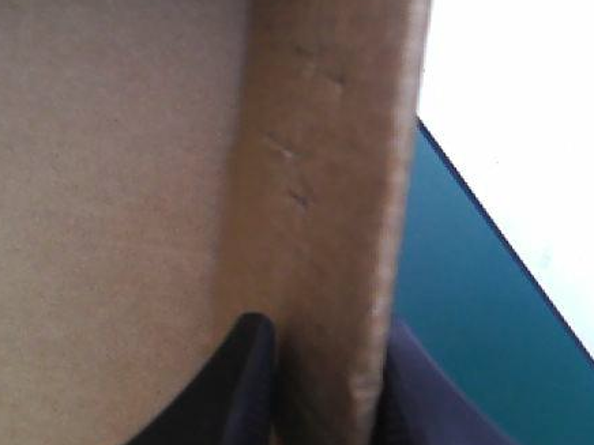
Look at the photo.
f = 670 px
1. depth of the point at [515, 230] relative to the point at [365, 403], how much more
Something like 168 millimetres.
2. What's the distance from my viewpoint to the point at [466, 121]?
About 256 millimetres from the camera.
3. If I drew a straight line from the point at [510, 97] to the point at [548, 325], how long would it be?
Best guess: 92 millimetres.
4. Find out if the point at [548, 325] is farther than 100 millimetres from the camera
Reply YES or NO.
YES.
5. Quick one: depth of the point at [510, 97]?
Depth: 257 millimetres.
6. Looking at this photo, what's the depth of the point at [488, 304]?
Close to 266 millimetres.
